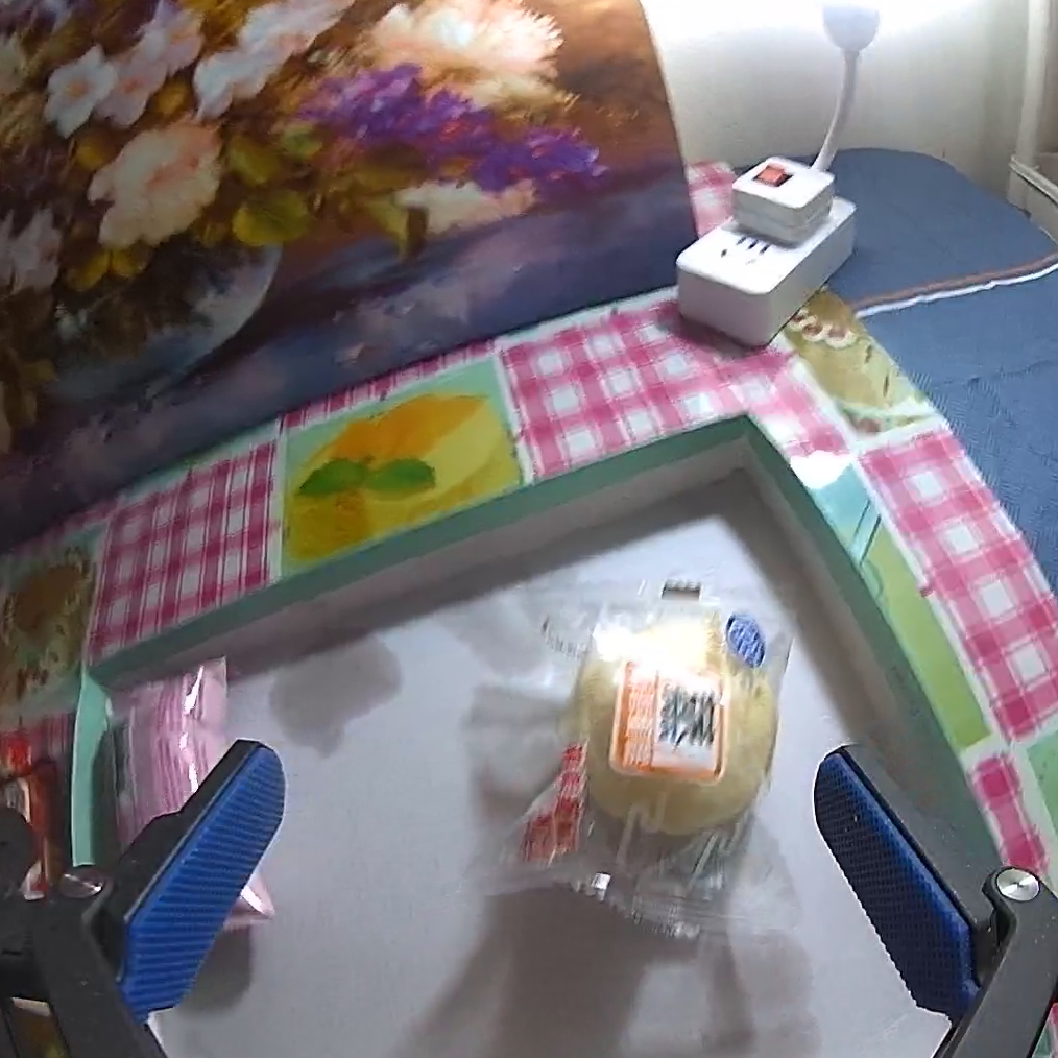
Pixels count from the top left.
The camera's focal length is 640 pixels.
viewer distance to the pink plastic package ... 189 millimetres.
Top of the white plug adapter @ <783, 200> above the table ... 57 millimetres.
